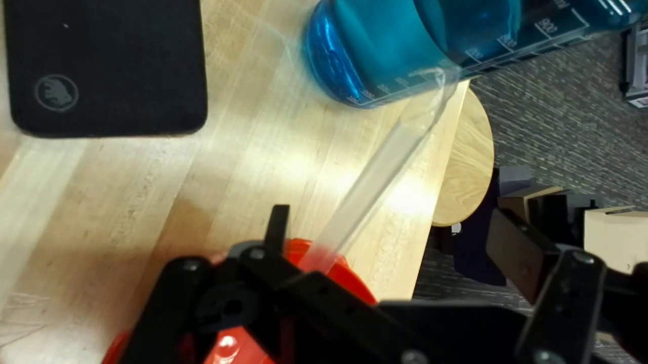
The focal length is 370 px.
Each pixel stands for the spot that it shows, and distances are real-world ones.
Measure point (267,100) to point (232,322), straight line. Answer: 17.2 centimeters.
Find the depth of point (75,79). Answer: 18.8 centimeters.
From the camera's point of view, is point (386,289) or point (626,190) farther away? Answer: Point (626,190).
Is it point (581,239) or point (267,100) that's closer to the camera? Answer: Point (267,100).
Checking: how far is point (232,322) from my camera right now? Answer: 11.5 centimeters.
